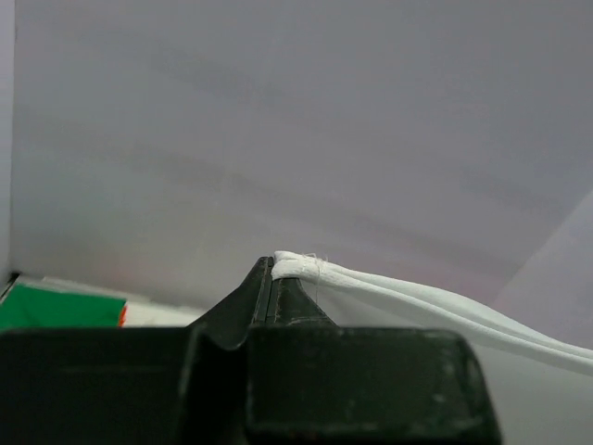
What is the depth value of the spot at (233, 200)? Report lengths in centimeters. Number only.
Answer:
76.6
distance from camera to the spot at (99, 297)? Report lengths in centimeters. Number only.
Answer:
73.9
Give the depth of the spot at (311, 149) relative to the camera. Report lengths in centimeters. Number only.
Answer:
72.3
How much farther away does the spot at (453, 166) sit than the spot at (420, 19)? Report lengths in centimeters. Number only.
Answer:
15.9
Less than 30cm between the lens and the spot at (40, 66)? Yes or no?
Answer:
no
How far is the spot at (463, 181) from where the picture was taken? Report lengths in centimeters. Number only.
Answer:
79.6
